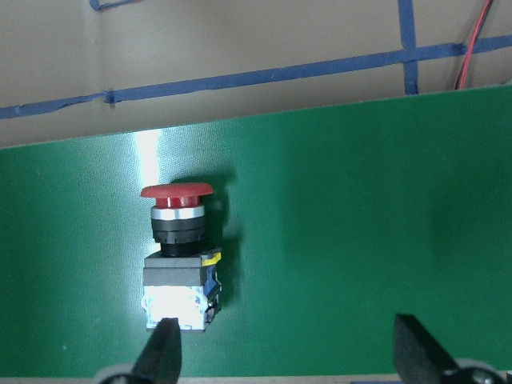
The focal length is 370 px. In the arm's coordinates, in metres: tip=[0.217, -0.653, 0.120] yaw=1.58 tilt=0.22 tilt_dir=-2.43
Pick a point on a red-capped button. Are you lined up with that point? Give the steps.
Red-capped button: at (180, 195)
Where the gripper would land: (293, 299)
Gap right in the picture ≈ -0.057 m
Gap up in the picture ≈ 0.061 m
Picture right, in the arm's axes = (cos(yaw), sin(yaw)) = (cos(1.58), sin(1.58)) = (-0.009, 1.000)
Picture up, in the arm's axes = (-sin(yaw), cos(yaw)) = (-1.000, -0.009)
Move = gap right × picture right + gap up × picture up = -0.057 × (-0.009, 1.000) + 0.061 × (-1.000, -0.009) = (-0.060, -0.058) m
New position = tip + move = (0.217, -0.653) + (-0.060, -0.058) = (0.157, -0.711) m
Distance to move = √((-0.060)² + (-0.058)²) = 0.083 m
Lined up (within 0.02 m)? 0.083 ≥ 0.02, so no
